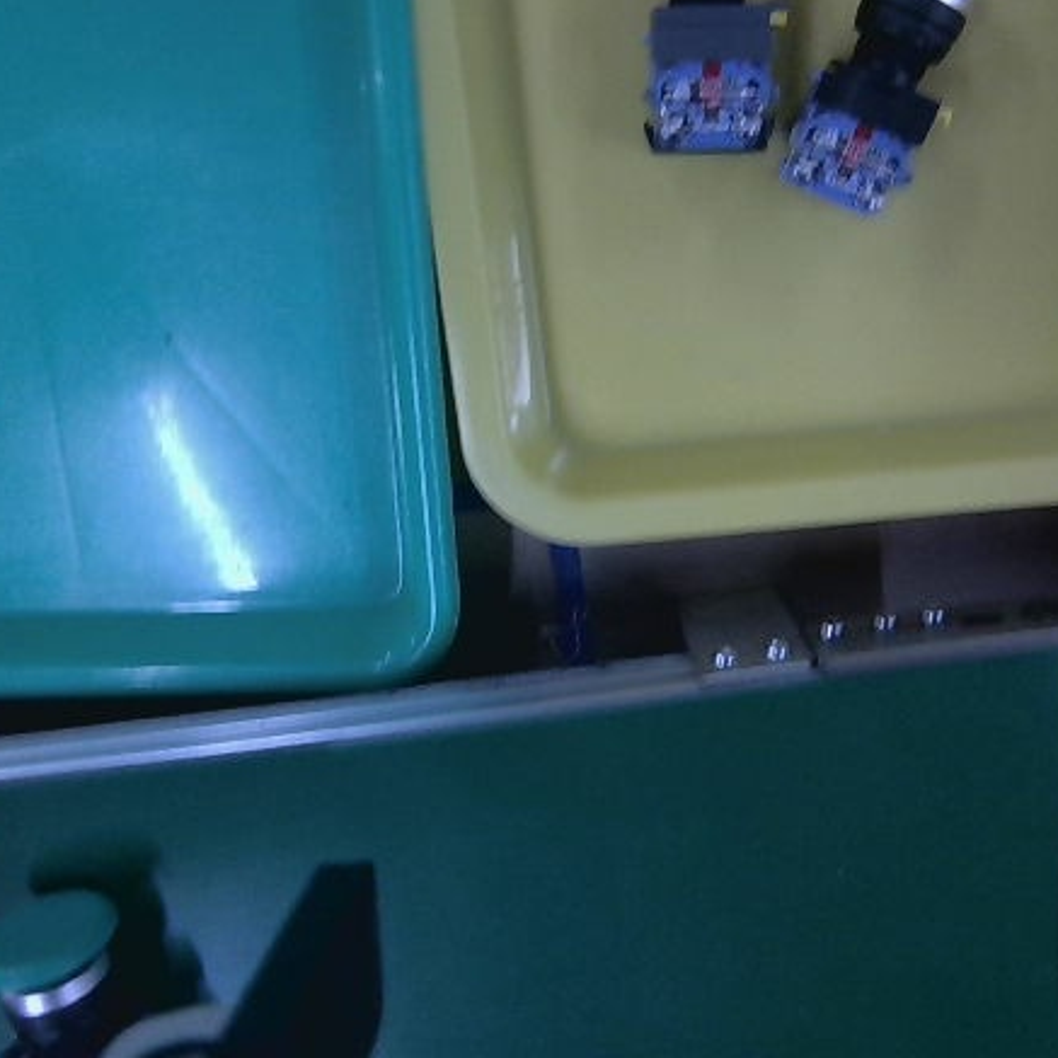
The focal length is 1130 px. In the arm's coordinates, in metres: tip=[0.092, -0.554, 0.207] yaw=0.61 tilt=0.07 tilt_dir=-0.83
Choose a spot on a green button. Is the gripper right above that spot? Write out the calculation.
Green button: pixel (52, 935)
Spot straight below the gripper: (661, 538)
Gap right in the image ~ -0.171 m
Gap up in the image ~ -0.091 m
Image right, in the arm's axes = (cos(yaw), sin(yaw)) = (cos(0.61), sin(0.61)) = (0.820, 0.573)
Image up, in the arm's axes = (-sin(yaw), cos(yaw)) = (-0.573, 0.820)
Move = gap right * image right + gap up * image up = -0.171 * (0.820, 0.573) + (-0.091) * (-0.573, 0.820) = (-0.088, -0.173) m
Target = tip + move = (0.092, -0.554) + (-0.088, -0.173) = (0.004, -0.727) m
Length of the move = sqrt((-0.088)**2 + (-0.173)**2) = 0.194 m
Lined up (within 0.02 m)? 0.194 >= 0.02, so no
